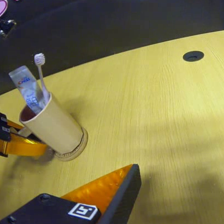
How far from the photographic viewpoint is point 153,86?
14.76 inches

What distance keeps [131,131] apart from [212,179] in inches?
6.55

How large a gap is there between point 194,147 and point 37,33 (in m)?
0.559

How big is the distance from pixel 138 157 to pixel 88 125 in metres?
0.151

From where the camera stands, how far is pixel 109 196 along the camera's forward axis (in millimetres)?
112

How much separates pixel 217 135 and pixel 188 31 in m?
0.390

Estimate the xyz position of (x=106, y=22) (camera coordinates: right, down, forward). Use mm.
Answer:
(-34, -283, 450)

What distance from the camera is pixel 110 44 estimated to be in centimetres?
52.3

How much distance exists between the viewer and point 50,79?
2.119 feet

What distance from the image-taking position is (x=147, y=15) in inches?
16.44

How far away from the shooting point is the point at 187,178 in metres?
0.211

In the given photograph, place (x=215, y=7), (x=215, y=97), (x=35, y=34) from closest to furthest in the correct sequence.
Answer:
1. (x=215, y=97)
2. (x=215, y=7)
3. (x=35, y=34)

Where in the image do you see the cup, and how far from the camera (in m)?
(55, 130), 0.302 m

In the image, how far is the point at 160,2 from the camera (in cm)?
37.7

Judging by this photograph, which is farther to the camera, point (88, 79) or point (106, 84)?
point (88, 79)

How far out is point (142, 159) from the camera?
0.265 meters

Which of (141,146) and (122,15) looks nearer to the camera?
(141,146)

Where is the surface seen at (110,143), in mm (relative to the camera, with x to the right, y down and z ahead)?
(-5, 64, 317)

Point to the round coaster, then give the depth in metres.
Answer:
[76,151], 0.334 metres
